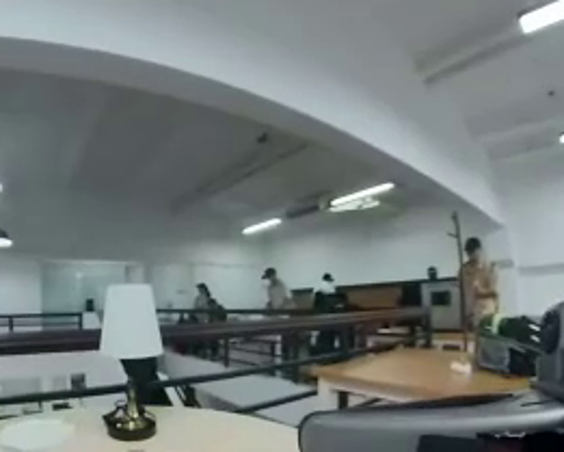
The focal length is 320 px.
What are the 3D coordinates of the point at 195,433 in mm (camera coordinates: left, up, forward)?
(177, -507, 687)

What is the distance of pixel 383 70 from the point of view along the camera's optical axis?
318.2cm

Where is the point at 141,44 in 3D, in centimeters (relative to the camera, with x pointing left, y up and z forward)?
(55.5, 84.8, 134.0)

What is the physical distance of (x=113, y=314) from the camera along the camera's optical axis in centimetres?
64.9

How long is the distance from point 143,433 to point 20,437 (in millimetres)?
417

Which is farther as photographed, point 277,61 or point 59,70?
point 277,61

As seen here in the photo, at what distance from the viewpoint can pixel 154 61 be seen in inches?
53.37

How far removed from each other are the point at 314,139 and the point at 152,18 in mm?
1260

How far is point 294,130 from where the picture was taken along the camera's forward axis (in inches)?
85.81

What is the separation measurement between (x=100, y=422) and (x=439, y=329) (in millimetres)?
3075

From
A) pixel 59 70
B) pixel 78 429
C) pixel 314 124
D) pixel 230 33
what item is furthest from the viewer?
pixel 314 124

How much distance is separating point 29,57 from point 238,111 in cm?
110.9

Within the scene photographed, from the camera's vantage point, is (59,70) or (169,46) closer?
(59,70)

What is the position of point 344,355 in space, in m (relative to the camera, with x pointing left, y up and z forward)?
(-0.400, -0.736, 1.933)

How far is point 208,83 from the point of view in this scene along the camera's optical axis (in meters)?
1.579

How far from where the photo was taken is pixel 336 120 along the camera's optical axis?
224.2cm

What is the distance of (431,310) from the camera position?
2971 mm

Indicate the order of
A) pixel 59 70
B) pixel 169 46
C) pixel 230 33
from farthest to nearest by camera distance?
pixel 230 33 > pixel 169 46 > pixel 59 70

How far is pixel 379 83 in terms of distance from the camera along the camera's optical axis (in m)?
3.003

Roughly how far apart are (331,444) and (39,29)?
5.193ft

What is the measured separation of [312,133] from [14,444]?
222.9 cm

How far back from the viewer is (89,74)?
4.187 feet
